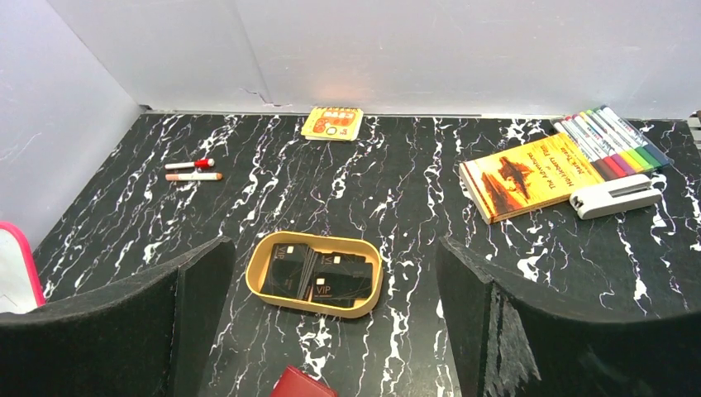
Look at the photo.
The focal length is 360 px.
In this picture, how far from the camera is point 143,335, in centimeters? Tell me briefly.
The estimated depth of point 143,335 from the camera is 8.3 cm.
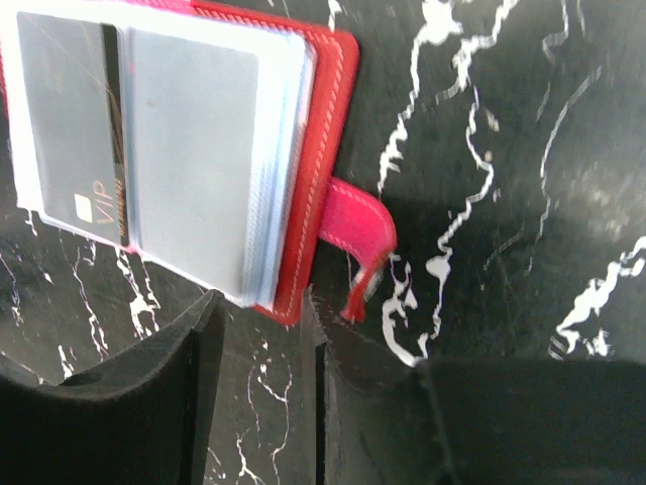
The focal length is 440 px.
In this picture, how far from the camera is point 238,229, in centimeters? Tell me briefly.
The estimated depth of point 238,229 from the camera is 14.8 cm.
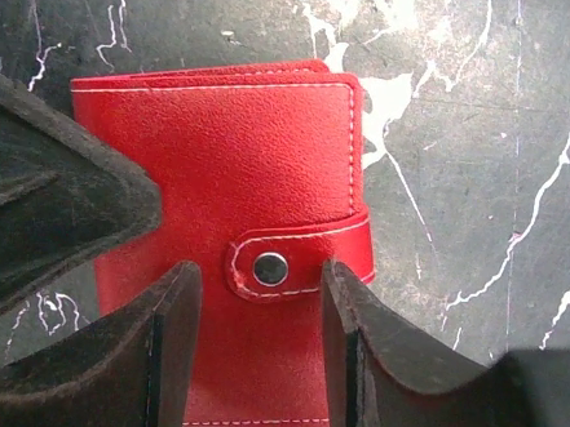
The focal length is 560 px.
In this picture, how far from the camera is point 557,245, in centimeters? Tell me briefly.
The estimated depth of point 557,245 from the camera is 17.6 cm.
